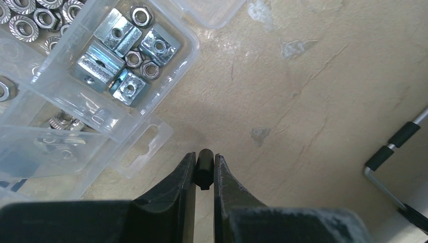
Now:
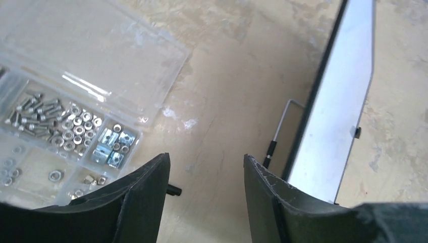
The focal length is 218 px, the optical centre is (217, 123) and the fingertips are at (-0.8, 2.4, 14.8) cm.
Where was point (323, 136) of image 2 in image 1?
out of view
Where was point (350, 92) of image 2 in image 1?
out of view
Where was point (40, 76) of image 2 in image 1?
out of view
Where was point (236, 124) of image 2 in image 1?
[371, 75]
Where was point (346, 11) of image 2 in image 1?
out of view
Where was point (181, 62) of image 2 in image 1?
out of view
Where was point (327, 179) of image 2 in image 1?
out of view
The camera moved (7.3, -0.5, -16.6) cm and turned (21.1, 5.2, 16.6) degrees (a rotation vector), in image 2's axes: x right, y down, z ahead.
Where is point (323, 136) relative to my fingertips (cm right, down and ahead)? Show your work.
Same point in image 1: out of view, so can't triangulate
Depth by eye ≈ 23.3 cm
Right of the camera = (x − centre x) × depth / focal length = (323 − 217) × 23.3 / 218 = 11.3 cm
Down from the camera = (y − centre y) × depth / focal length = (136 − 123) × 23.3 / 218 = 1.4 cm
Offset = (right, down, depth) − fingertips = (11.3, 1.4, 23.3) − (-0.8, 2.4, 14.8) = (12.1, -1.0, 8.5) cm
Between the fingers? no
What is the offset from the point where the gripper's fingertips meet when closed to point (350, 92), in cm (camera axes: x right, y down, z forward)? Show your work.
Same point in image 1: out of view, so can't triangulate
Depth by eye ≈ 30.5 cm
Right of the camera ≈ 18.9 cm
Down from the camera ≈ -4.4 cm
Offset = (right, down, depth) − fingertips = (18.9, -4.4, 30.5) − (-0.8, 2.4, 14.8) = (19.7, -6.8, 15.7) cm
Between the fingers? no
